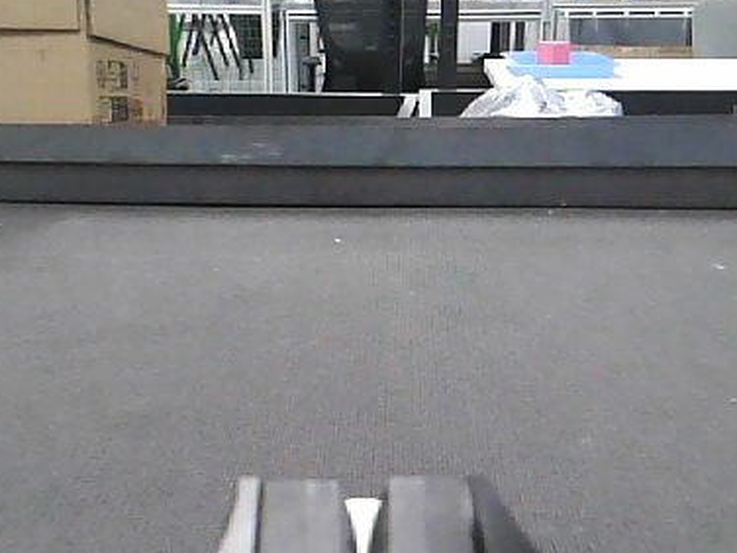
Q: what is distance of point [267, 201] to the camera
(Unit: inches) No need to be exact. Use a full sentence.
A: Looking through the camera, point [267, 201] is about 38 inches away.
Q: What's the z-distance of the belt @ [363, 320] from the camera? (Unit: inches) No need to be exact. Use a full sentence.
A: The distance between the lens and the belt @ [363, 320] is 25 inches.
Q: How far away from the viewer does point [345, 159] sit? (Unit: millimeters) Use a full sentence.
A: Seen from the camera, point [345, 159] lies at a depth of 949 millimeters.
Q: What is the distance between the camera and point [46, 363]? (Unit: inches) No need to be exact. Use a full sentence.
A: In camera coordinates, point [46, 363] has a depth of 23 inches.
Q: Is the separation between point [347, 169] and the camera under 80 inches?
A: Yes.
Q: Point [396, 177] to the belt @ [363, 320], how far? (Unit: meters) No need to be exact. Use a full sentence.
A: The direct distance between point [396, 177] and the belt @ [363, 320] works out to 0.33 meters.
